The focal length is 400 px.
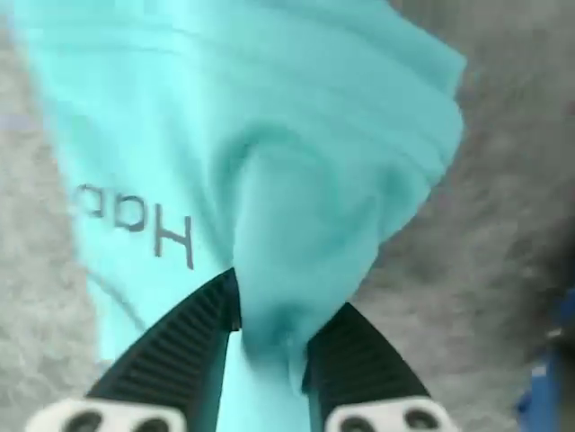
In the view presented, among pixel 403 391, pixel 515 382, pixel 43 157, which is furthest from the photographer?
pixel 515 382

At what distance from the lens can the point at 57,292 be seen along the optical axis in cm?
19.9

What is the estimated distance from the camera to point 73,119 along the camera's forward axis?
0.157 metres

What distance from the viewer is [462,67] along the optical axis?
0.492ft

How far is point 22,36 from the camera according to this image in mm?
154

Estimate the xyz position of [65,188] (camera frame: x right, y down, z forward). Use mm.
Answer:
(-100, -12, 176)

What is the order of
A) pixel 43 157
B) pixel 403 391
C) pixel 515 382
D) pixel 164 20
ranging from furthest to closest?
pixel 515 382
pixel 43 157
pixel 164 20
pixel 403 391

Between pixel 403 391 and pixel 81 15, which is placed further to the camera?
pixel 81 15

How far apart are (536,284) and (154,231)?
170mm

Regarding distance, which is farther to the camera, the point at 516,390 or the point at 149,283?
the point at 516,390

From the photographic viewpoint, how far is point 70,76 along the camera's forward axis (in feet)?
0.495

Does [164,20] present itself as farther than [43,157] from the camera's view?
No

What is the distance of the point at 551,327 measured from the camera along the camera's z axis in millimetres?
189

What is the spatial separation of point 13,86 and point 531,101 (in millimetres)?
204

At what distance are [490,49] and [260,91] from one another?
0.280ft

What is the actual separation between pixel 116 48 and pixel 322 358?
5.07 inches

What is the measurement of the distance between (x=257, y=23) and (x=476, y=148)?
0.316 feet

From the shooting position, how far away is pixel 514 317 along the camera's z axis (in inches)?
7.43

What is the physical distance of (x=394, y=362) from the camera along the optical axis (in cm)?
9.3

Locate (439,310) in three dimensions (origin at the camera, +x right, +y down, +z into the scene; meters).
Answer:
(0.067, 0.044, 0.190)

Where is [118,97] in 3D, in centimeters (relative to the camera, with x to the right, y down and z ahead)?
(-6.7, -4.5, 15.3)

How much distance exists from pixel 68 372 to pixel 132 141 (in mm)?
139

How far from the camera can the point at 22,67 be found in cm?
15.9
